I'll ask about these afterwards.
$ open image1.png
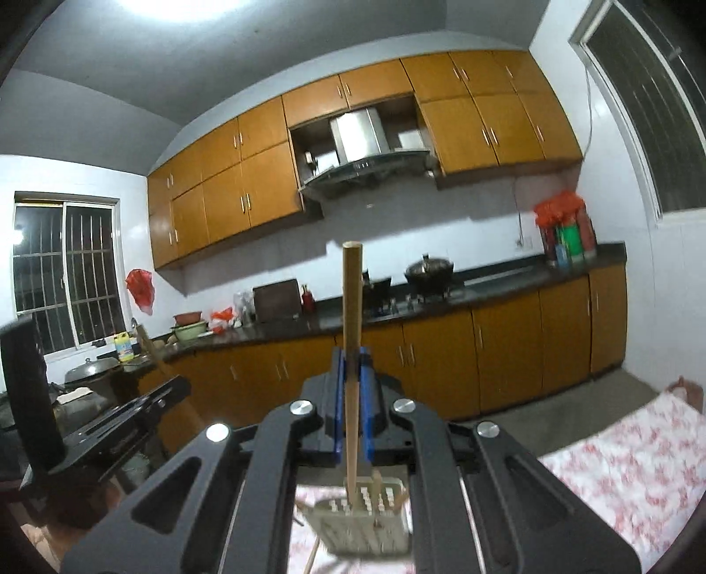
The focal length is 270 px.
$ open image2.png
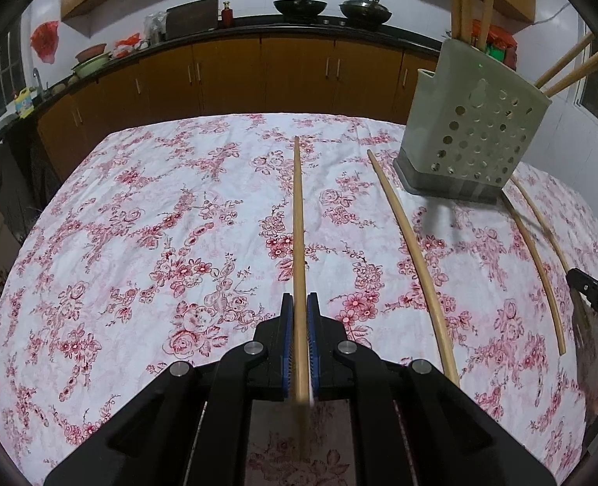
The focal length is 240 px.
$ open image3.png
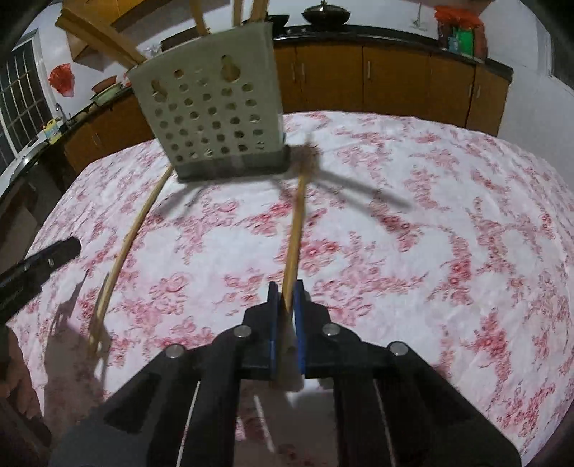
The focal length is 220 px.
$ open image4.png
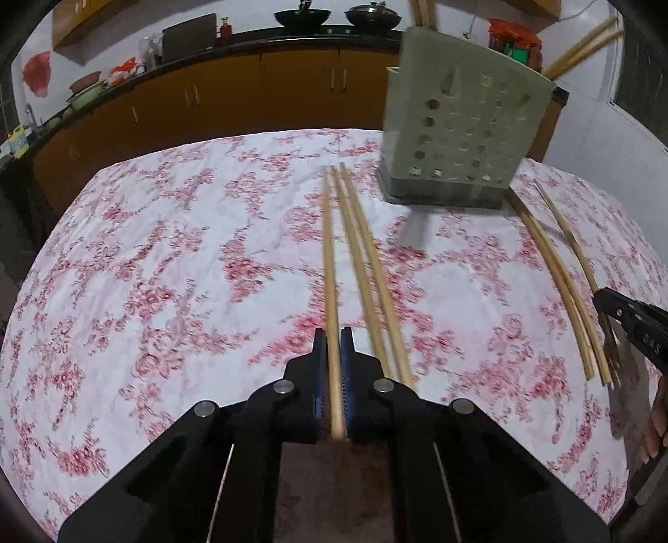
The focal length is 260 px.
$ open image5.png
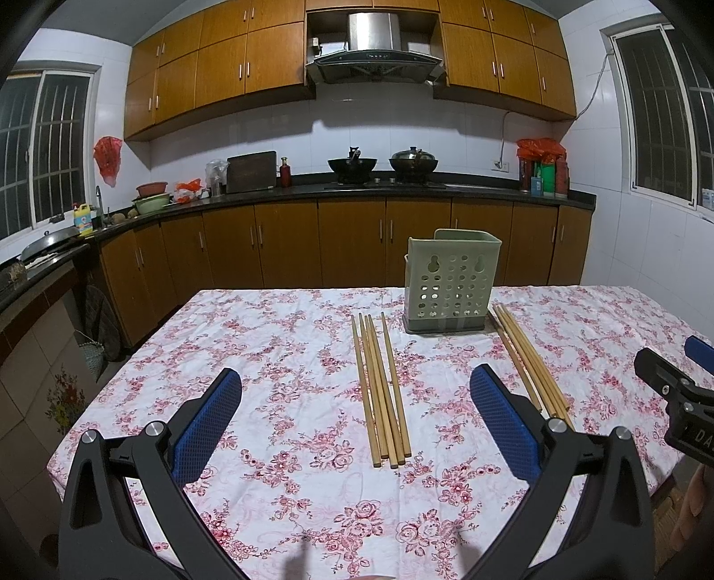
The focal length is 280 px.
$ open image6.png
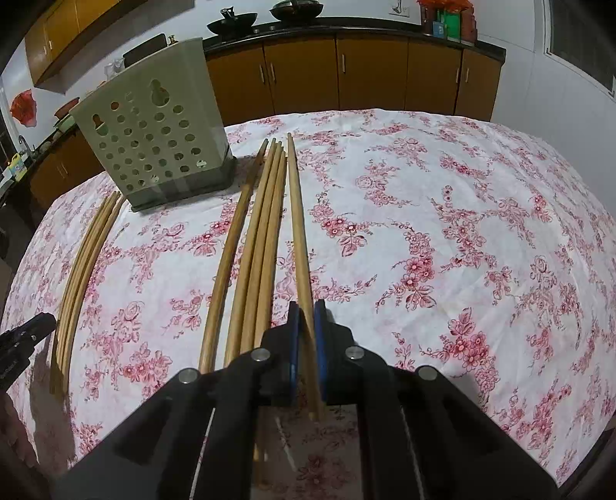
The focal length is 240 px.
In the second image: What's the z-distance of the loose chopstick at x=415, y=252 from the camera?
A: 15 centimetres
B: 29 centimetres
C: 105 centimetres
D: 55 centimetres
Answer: A
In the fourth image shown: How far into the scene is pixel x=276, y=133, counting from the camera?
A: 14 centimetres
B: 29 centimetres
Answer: B
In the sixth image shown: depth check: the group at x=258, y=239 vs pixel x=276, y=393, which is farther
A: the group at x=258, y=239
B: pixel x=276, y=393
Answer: A
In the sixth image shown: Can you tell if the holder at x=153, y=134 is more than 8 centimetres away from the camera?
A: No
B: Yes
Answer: B
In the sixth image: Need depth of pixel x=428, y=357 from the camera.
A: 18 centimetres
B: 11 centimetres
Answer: B
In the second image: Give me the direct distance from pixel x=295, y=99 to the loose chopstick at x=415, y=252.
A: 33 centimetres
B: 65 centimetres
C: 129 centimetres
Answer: C
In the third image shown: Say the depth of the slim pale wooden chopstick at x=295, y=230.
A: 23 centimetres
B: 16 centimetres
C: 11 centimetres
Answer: B
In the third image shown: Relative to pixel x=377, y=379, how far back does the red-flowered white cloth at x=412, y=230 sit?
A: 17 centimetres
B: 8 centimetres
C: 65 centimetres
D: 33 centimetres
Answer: B
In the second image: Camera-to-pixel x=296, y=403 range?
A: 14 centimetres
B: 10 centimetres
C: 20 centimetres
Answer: B
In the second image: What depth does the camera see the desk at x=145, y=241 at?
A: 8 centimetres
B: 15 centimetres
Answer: B
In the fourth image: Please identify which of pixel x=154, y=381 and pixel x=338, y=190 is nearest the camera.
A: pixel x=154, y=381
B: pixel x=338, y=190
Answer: A
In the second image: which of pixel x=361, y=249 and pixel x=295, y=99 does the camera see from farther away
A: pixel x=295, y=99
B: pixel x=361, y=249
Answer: A
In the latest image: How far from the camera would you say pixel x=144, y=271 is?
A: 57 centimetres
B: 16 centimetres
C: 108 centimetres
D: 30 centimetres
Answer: B
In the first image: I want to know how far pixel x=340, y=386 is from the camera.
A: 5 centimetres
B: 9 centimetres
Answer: B
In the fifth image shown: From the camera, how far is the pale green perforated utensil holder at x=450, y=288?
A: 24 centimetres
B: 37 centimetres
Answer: B
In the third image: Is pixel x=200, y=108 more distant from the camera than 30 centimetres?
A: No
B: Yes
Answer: A
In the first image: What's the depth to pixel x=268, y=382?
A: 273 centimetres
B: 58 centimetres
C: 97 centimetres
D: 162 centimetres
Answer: D
